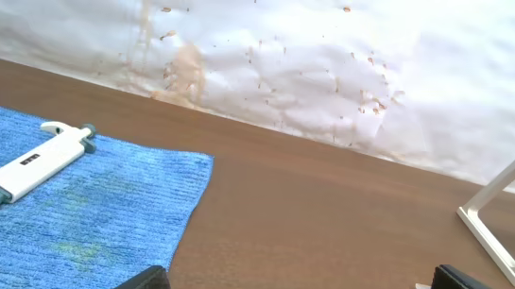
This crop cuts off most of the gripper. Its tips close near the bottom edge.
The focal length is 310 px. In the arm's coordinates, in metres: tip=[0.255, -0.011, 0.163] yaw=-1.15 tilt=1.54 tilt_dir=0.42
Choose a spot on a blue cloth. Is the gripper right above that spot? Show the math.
Blue cloth: at (93, 228)
Spot straight below the gripper: below the picture
Gap right in the picture ≈ -0.156 m
Gap up in the picture ≈ 0.145 m
Picture right, in the arm's axes = (cos(yaw), sin(yaw)) = (cos(-1.15), sin(-1.15)) = (0.408, -0.913)
Picture up, in the arm's axes = (-sin(yaw), cos(yaw)) = (0.913, 0.408)
Move = gap right * picture right + gap up * picture up = -0.156 * (0.408, -0.913) + 0.145 * (0.913, 0.408) = (0.069, 0.202) m
New position = tip + move = (0.255, -0.011) + (0.069, 0.202) = (0.324, 0.191) m
Distance to move = sqrt(0.069^2 + 0.202^2) = 0.213 m
Lined up (within 0.02 m)? 0.213 >= 0.02, so no
